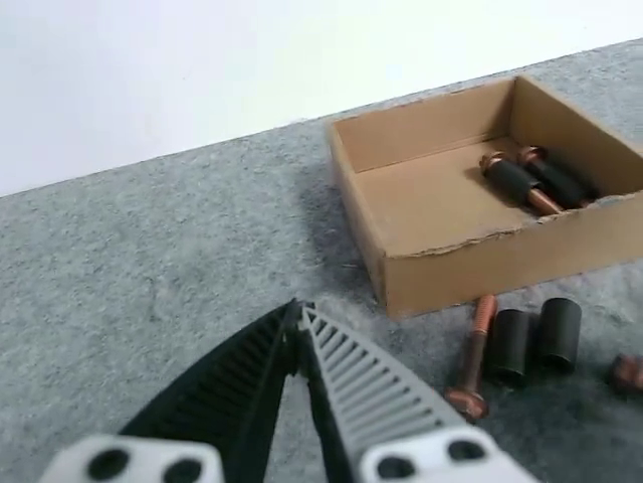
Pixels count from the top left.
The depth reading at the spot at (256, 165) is 0.406m.
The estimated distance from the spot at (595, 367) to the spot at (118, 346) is 0.255m.
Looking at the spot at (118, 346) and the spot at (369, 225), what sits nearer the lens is the spot at (369, 225).
